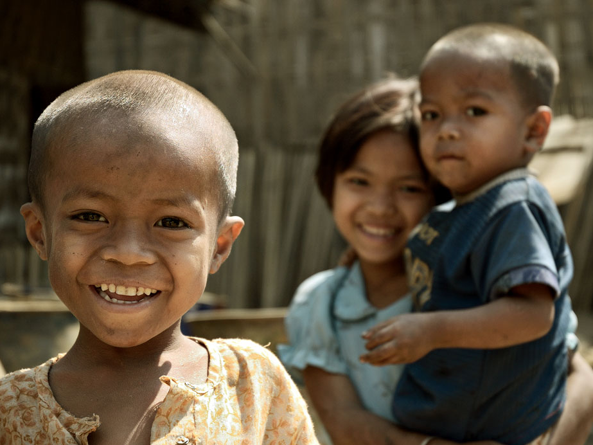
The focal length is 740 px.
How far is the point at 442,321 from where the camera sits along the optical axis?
6.67 feet

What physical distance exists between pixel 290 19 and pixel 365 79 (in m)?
1.15

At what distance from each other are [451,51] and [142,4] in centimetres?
471

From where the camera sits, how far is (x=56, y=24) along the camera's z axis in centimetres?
770

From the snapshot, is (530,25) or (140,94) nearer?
(140,94)

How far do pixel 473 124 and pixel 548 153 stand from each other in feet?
9.66

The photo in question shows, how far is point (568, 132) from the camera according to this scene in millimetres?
5461

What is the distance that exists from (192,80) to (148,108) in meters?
7.53

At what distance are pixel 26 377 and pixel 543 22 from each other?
7323 millimetres

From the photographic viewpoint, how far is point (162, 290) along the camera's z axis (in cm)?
152

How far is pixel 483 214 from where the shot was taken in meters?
2.22

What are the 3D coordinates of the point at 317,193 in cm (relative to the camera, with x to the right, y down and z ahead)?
(23, -32, 825)

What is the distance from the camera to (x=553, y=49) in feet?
25.2

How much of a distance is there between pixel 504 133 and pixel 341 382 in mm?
971

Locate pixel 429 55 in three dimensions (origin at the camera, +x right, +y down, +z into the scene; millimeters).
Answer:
(433, -543, 2405)

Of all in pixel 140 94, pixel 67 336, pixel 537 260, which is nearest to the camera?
pixel 140 94

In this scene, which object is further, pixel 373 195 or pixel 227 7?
pixel 227 7

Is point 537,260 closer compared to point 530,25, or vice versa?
point 537,260

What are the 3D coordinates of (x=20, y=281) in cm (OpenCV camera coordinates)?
(-262, 56, 699)

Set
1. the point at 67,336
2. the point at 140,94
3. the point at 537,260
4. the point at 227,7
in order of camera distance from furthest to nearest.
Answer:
the point at 227,7 → the point at 67,336 → the point at 537,260 → the point at 140,94

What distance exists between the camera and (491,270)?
2.09m

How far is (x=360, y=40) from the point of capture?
27.1ft

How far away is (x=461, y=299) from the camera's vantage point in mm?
2216
